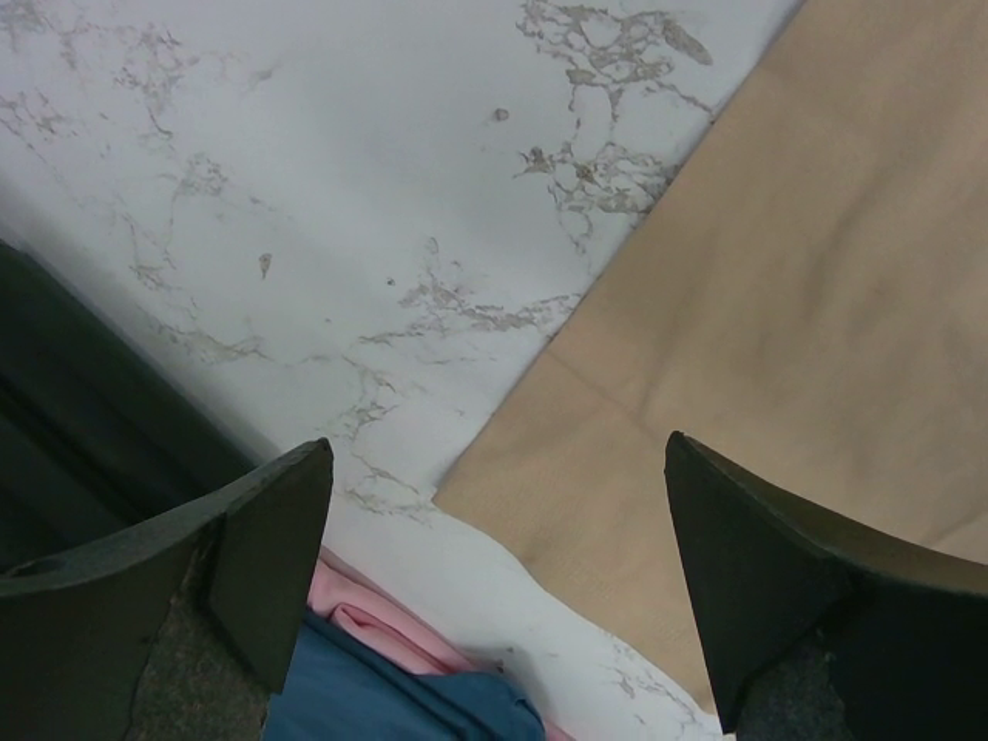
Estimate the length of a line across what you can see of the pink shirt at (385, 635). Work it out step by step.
Physical span ≈ 2.5 cm
Opposite edges: (376, 650), (402, 608)
Span in pixels = √((402 - 376)² + (650 - 608)²) = 49 px
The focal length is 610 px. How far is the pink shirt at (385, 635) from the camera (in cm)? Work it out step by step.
Depth = focal length × physical span / span in pixels = 610 × 2.5 / 49 = 31.1 cm
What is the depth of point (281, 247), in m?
0.26
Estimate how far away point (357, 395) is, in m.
0.28
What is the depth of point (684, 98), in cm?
18.7
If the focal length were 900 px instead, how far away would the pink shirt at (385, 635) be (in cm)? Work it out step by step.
Depth = focal length × physical span / span in pixels = 900 × 2.5 / 49 = 45.9 cm
